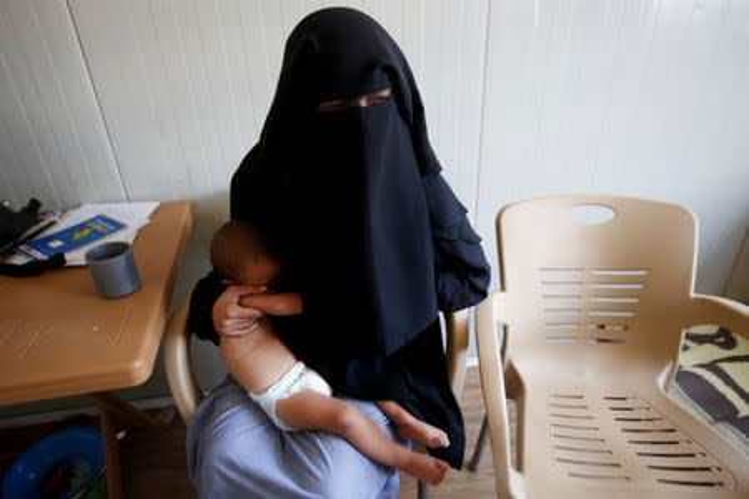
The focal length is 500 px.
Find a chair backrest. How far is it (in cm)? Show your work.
Pixel: (596, 283)
Opposite edges: (501, 268), (688, 298)
Size in the image = √((688 − 501)² + (298 − 268)²) = 189 px
Physical size ≈ 43.1 cm
Depth = focal length × physical size / size in the image = 500 × 43.1 / 189 = 114.0 cm
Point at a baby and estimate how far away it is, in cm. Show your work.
Pixel: (300, 381)
Opposite edges: (210, 251), (433, 484)
Size in the image = √((433 − 210)² + (484 − 251)²) = 323 px
Physical size ≈ 62.5 cm
Depth = focal length × physical size / size in the image = 500 × 62.5 / 323 = 96.7 cm
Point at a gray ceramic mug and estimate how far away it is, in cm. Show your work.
Pixel: (114, 268)
Opposite edges: (100, 245), (125, 295)
Size in the image = √((125 − 100)² + (295 − 245)²) = 56 px
Physical size ≈ 10.4 cm
Depth = focal length × physical size / size in the image = 500 × 10.4 / 56 = 92.9 cm
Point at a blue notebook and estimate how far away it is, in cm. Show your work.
Pixel: (70, 237)
Opposite edges: (15, 250), (120, 222)
Size in the image = √((120 − 15)² + (250 − 222)²) = 109 px
Physical size ≈ 25.2 cm
Depth = focal length × physical size / size in the image = 500 × 25.2 / 109 = 115.6 cm
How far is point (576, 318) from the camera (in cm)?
117.7
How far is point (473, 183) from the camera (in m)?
1.483
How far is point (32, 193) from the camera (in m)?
1.312
